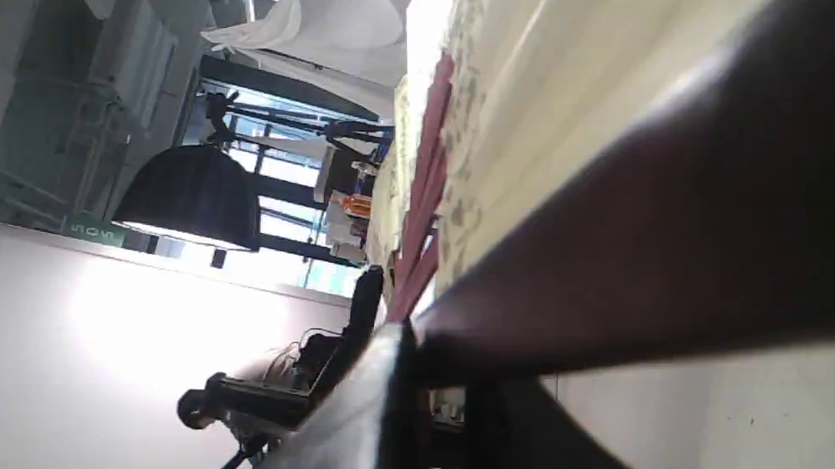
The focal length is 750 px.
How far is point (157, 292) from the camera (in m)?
3.787
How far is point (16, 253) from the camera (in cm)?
370.1
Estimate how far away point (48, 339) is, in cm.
360.7
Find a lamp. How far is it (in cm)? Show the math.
Pixel: (188, 202)
Edges: (133, 180), (258, 205)
Size in pixels = sqrt((258 - 133)^2 + (205 - 180)^2) = 127 px
True size ≈ 60.0 cm
Distance = focal length * true size / size in pixels = 750 * 60.0 / 127 = 354.3 cm
